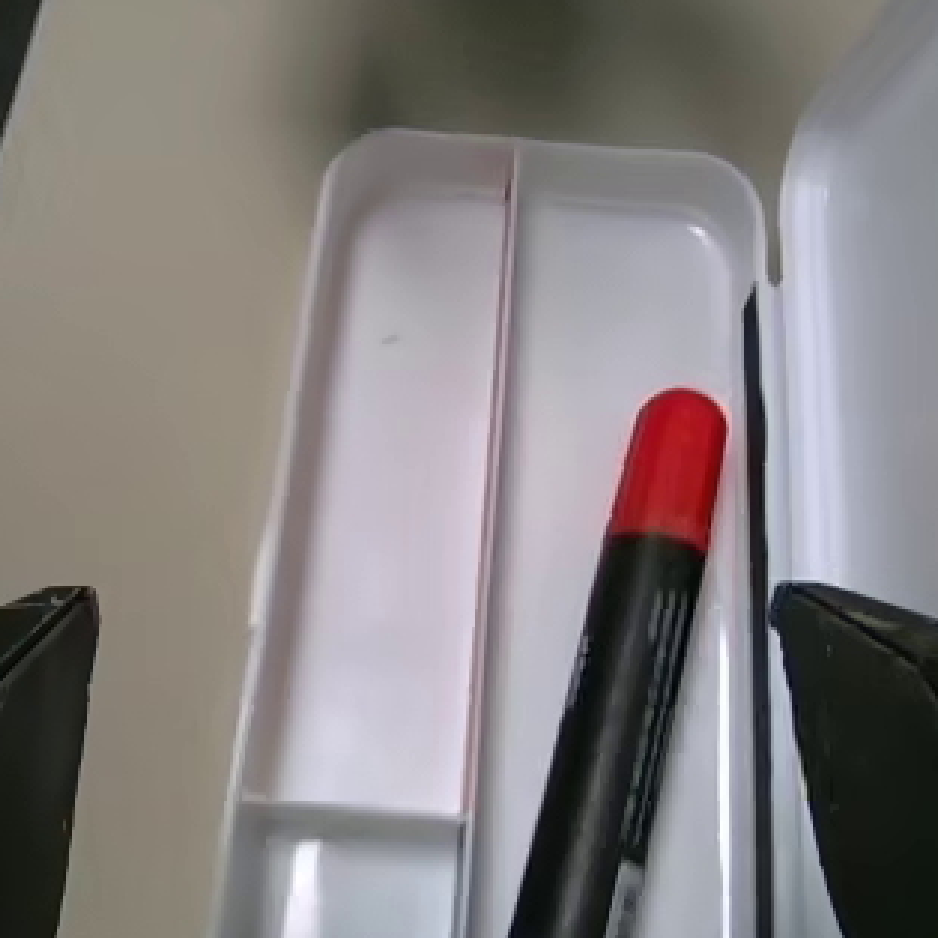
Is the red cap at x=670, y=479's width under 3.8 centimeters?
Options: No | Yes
Yes
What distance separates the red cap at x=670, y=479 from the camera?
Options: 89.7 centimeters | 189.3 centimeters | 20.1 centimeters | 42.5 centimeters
20.1 centimeters
